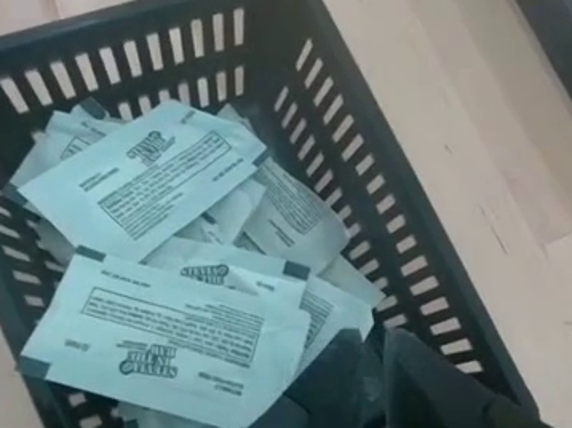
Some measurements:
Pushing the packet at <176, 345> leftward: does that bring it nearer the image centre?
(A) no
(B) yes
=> (A) no
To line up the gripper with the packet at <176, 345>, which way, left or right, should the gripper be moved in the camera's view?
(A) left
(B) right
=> (A) left
